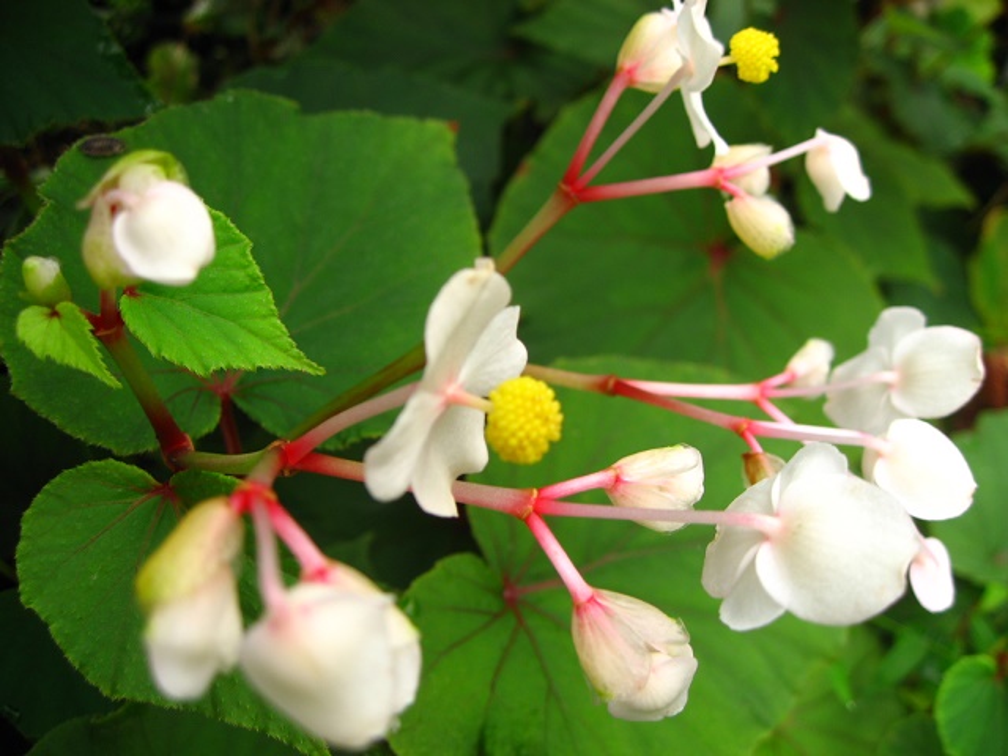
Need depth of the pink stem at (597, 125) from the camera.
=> Around 15.2 centimetres
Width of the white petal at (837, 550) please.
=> Around 1.4 centimetres
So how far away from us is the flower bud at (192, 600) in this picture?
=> Around 10.1 centimetres
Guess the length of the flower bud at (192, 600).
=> Around 1.5 centimetres
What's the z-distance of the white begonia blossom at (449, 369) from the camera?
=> Around 11.4 centimetres
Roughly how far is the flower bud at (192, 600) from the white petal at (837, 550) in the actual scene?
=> Around 5.4 centimetres
